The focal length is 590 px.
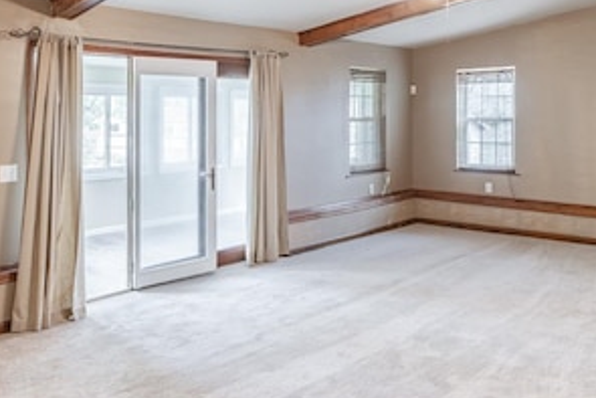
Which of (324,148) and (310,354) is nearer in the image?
(310,354)

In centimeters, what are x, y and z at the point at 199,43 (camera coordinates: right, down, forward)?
(-95, -151, 553)

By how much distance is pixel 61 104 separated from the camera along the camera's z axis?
4488 mm

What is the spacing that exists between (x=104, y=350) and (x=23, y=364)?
0.49 metres

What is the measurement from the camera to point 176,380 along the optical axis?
3.67m

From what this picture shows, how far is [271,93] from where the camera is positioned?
242 inches

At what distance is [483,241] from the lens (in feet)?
23.8

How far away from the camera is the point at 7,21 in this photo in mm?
4253

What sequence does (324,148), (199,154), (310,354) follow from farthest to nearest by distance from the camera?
(324,148) → (199,154) → (310,354)

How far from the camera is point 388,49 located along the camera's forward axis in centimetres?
791

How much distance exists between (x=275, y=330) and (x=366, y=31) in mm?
3483

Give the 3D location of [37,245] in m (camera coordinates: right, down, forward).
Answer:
(-1.93, 0.32, 4.46)

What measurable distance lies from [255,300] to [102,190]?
3.55 metres

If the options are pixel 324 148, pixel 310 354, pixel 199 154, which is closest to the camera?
pixel 310 354

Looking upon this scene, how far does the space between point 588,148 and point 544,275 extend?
81.5 inches

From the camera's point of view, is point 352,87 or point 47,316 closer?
point 47,316

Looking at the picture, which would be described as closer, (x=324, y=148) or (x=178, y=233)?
(x=178, y=233)

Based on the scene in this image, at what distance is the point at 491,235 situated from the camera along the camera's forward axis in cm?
762

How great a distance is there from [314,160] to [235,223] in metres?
1.20

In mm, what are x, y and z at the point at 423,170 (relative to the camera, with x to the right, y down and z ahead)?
(1800, -434, 8428)

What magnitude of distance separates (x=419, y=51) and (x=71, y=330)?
594 centimetres

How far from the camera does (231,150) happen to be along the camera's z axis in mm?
6839

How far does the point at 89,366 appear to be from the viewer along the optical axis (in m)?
3.88
